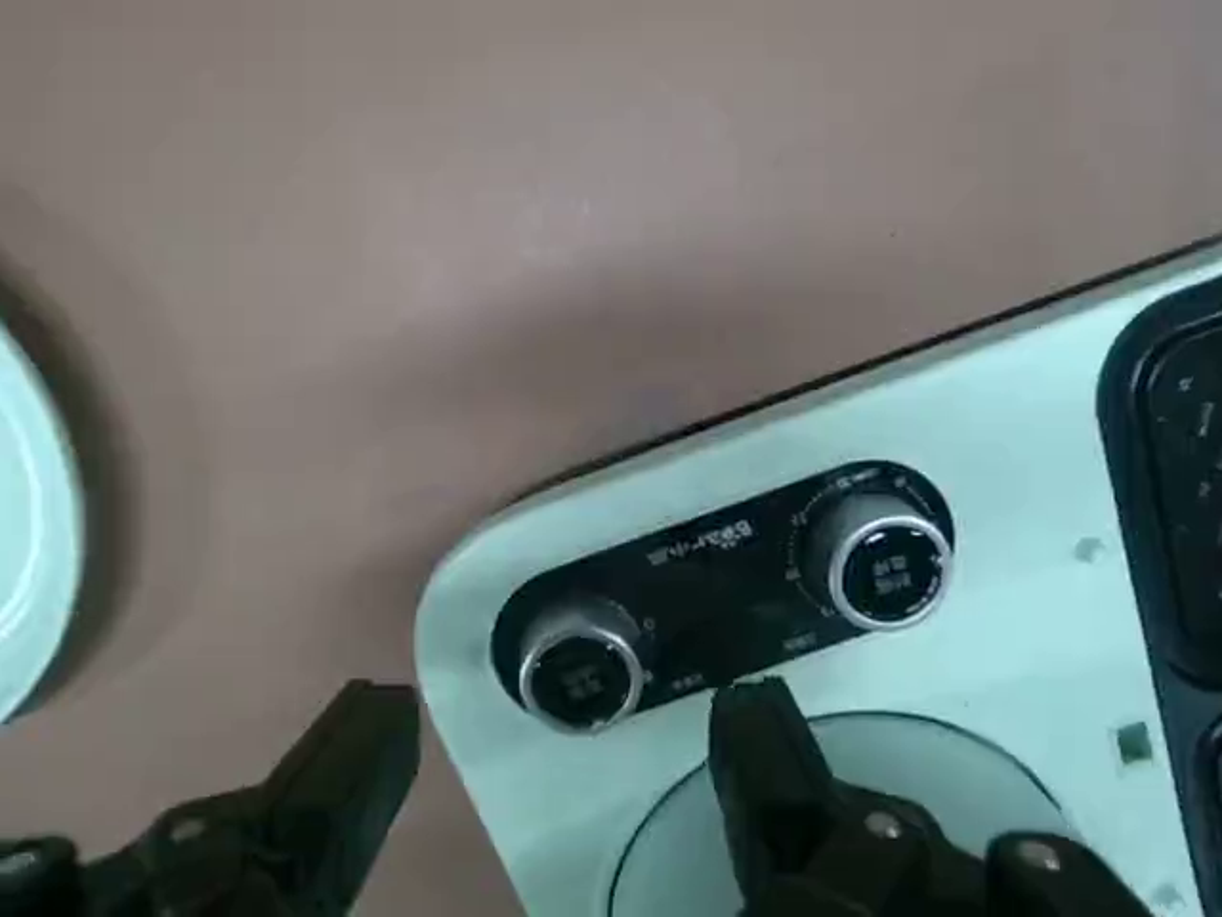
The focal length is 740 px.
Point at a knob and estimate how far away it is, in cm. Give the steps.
Pixel: (579, 669)
Endpoints: (581, 598), (581, 730)
Size in the image = 730 − 598 = 132 px
Physical size ≈ 3.5 cm
Depth = focal length × physical size ÷ size in the image = 740 × 3.5 ÷ 132 = 19.6 cm
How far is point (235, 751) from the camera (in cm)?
27.6
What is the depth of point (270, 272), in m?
0.239
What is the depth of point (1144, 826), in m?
0.233
